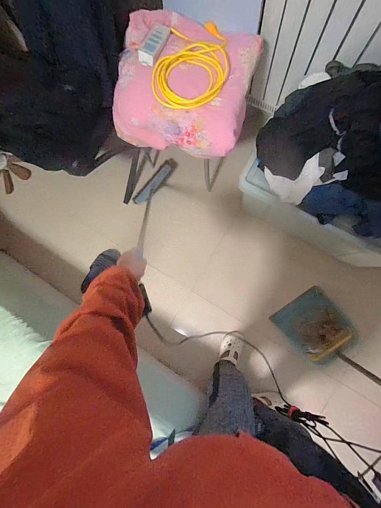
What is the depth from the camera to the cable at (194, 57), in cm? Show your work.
Edges: (206, 23), (206, 104)
True size across the view ≈ 26.6 cm
Size in the image = 104 - 23 = 81 px
Focal length ≈ 230 px
Distance = focal length × true size / size in the image = 230 × 26.6 / 81 = 75.5 cm
